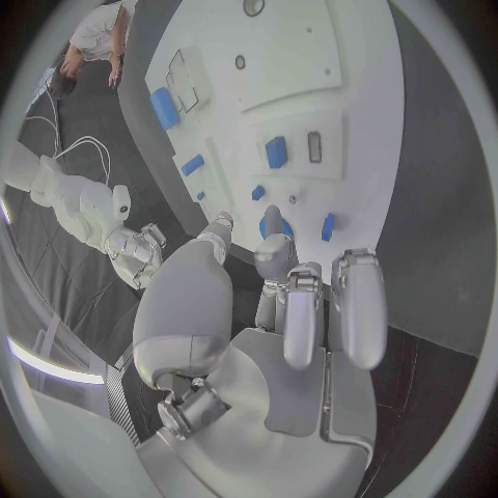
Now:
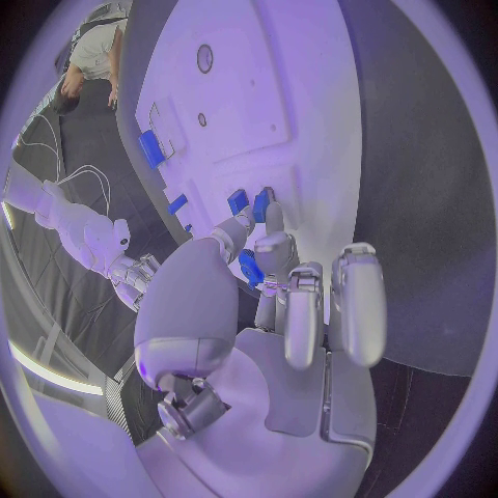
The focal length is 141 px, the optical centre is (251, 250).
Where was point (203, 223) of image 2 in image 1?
[220, 187]
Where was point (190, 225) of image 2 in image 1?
[203, 193]
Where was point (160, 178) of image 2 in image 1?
[169, 144]
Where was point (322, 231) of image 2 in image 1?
[364, 185]
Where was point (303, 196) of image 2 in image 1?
[349, 145]
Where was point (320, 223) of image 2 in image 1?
[363, 175]
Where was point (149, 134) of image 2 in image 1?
[163, 91]
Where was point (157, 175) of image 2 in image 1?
[165, 141]
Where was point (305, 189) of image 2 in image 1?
[352, 138]
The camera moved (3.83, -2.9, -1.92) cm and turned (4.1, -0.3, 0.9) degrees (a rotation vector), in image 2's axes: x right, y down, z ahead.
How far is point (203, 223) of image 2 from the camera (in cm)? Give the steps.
Match in image 1: (220, 187)
Lens distortion: too large to triangulate
Depth by eye ~ 25.9 cm
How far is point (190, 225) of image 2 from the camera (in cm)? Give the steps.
Match in image 1: (203, 193)
Lens distortion: too large to triangulate
Depth by eye ~ 30.9 cm
